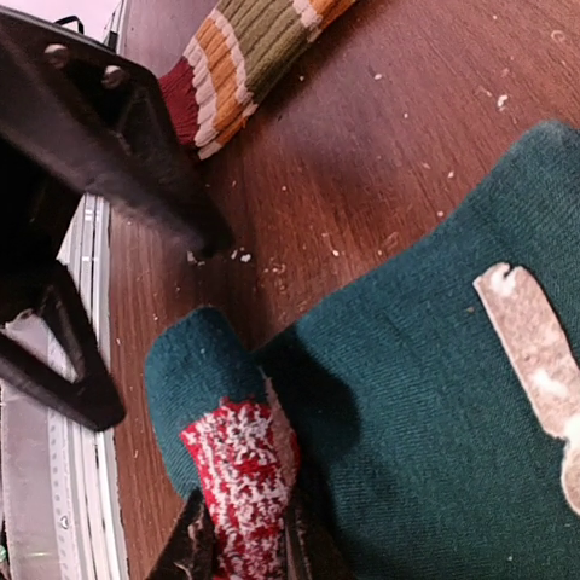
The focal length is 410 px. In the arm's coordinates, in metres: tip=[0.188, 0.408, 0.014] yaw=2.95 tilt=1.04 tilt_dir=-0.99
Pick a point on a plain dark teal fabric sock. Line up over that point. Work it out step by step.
Plain dark teal fabric sock: at (430, 471)
Going straight down, the gripper lands at: (276, 501)
Error right in the image ≈ 0.044 m
Error up in the image ≈ 0.012 m
Image right, in the arm's axes = (cos(yaw), sin(yaw)) = (cos(2.95), sin(2.95)) = (-0.982, 0.190)
Image up, in the arm's axes = (-sin(yaw), cos(yaw)) = (-0.190, -0.982)
Move = error right * image right + error up * image up = 0.044 * (-0.982, 0.190) + 0.012 * (-0.190, -0.982) = (-0.045, -0.003) m
Target = tip + move = (0.188, 0.408) + (-0.045, -0.003) = (0.143, 0.405) m
Length of the move = sqrt((-0.045)^2 + (-0.003)^2) = 0.045 m
Lined up to begin with (within 0.02 m)? 0.045 >= 0.02, so no
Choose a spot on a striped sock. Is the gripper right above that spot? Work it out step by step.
Striped sock: at (245, 45)
Going straight down, the gripper lands at: (276, 501)
Error right in the image ≈ -0.007 m
Error up in the image ≈ 0.156 m
Image right, in the arm's axes = (cos(yaw), sin(yaw)) = (cos(2.95), sin(2.95)) = (-0.982, 0.190)
Image up, in the arm's axes = (-sin(yaw), cos(yaw)) = (-0.190, -0.982)
Move = error right * image right + error up * image up = -0.007 * (-0.982, 0.190) + 0.156 * (-0.190, -0.982) = (-0.023, -0.155) m
Target = tip + move = (0.188, 0.408) + (-0.023, -0.155) = (0.165, 0.253) m
Length of the move = sqrt((-0.023)^2 + (-0.155)^2) = 0.157 m
Lined up (within 0.02 m)? 0.157 >= 0.02, so no
